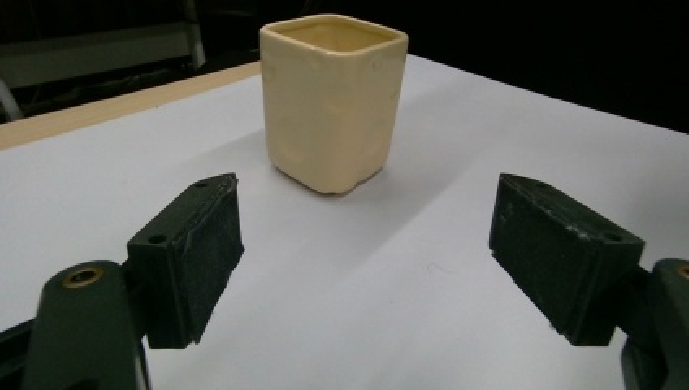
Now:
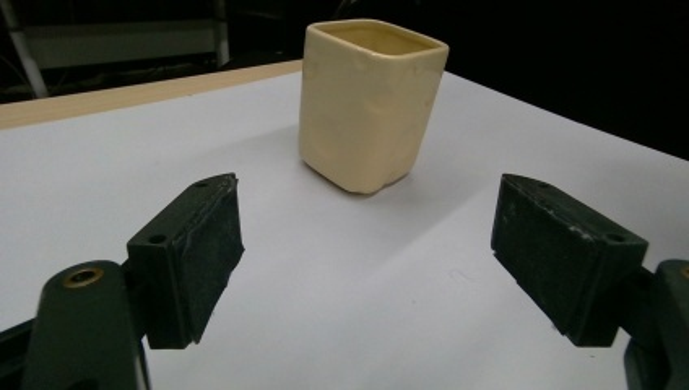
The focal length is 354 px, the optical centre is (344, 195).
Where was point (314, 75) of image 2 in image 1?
[272, 78]
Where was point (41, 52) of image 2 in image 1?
[9, 72]
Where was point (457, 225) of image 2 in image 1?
[434, 216]
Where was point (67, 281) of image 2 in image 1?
on the gripper
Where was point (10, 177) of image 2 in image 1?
out of view
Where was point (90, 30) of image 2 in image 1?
[57, 44]
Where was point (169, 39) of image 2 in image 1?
[142, 47]
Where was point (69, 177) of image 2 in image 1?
[30, 206]
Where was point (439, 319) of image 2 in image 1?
[417, 317]
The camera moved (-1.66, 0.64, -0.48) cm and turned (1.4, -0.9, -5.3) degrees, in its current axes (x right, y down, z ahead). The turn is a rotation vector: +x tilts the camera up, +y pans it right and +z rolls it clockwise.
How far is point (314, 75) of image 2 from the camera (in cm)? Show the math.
Same point in image 1: (272, 78)
Lens distortion: small
With the camera's turn undone = (272, 78) rotated by (-1.4, 0.9, 5.3) degrees = (289, 82)
Parallax in x = 289 - 314 = -25 px
Pixels from centre = 289 - 344 = -55 px
Depth = (focal length * move right - pixels from centre * move ahead) / parallax = (354 * (-1.66) - (-55) * (-0.48)) / (-25) = (-587.64 - 26.4) / (-25) = -614.04 / (-25) = 24.6 cm
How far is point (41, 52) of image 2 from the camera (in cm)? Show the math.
Same point in image 1: (9, 72)
Lens distortion: small
With the camera's turn undone = (9, 72) rotated by (-1.4, 0.9, 5.3) degrees = (34, 54)
Parallax in x = 34 - 41 = -7 px, too small to triangulate
Depth ≈ 122.7 cm
